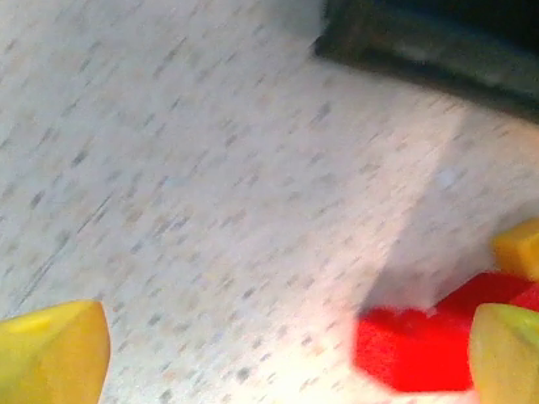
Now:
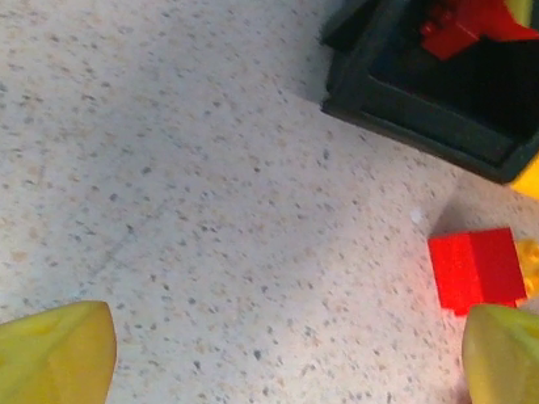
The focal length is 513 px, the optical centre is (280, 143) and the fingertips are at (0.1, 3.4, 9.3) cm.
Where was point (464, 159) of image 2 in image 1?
[511, 103]
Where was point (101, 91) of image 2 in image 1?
[6, 55]
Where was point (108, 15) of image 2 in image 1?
out of view
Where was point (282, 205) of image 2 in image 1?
[268, 183]
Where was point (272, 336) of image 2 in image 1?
[260, 350]
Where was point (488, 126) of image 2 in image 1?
out of view
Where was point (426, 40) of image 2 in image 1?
out of view
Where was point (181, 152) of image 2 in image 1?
[126, 128]
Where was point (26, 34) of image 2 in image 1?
out of view
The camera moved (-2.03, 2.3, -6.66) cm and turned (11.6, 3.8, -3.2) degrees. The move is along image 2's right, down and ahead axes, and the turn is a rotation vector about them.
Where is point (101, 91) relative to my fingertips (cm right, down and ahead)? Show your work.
Same point in image 1: (6, 55)
Lens distortion: small
With the camera's turn undone = (6, 55) rotated by (-11.6, -3.8, 3.2) degrees = (-32, 142)
Disparity in x = -32 - 101 = -133 px
Pixels from centre = -32 - 280 = -312 px
Depth = (focal length * move right - pixels from centre * move ahead) / disparity = (513 * (-2.03) - (-312) * (-6.66)) / (-133) = (-1041.39 - 2077.92) / (-133) = -3119.31 / (-133) = 23.5 cm
Right of the camera = (x - centre x) * depth / focal length = (101 - 280) * 23.5 / 513 = -8.2 cm
Down from the camera = (y - centre y) * depth / focal length = (91 - 143) * 23.5 / 513 = -2.4 cm
Offset = (right, down, depth) - fingertips = (-8.2, -2.4, 23.5) - (0.1, 3.4, 9.3) = (-8.3, -5.8, 14.2) cm
Between the fingers? no
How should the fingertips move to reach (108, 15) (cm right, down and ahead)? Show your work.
Same point in image 1: out of view, so can't triangulate
Depth ≈ 24.6 cm
Right of the camera = (x - centre x) * depth / focal length = (108 - 280) * 24.6 / 513 = -8.2 cm
Down from the camera = (y - centre y) * depth / focal length = (15 - 143) * 24.6 / 513 = -6.1 cm
Offset = (right, down, depth) - fingertips = (-8.2, -6.1, 24.6) - (0.1, 3.4, 9.3) = (-8.3, -9.5, 15.3) cm
Between the fingers? no
